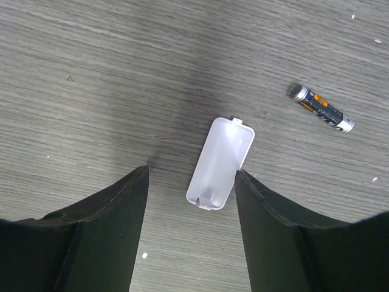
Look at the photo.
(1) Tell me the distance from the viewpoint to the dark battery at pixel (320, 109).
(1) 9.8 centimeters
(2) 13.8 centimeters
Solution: (2) 13.8 centimeters
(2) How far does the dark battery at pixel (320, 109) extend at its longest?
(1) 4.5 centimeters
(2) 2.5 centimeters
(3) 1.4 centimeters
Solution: (1) 4.5 centimeters
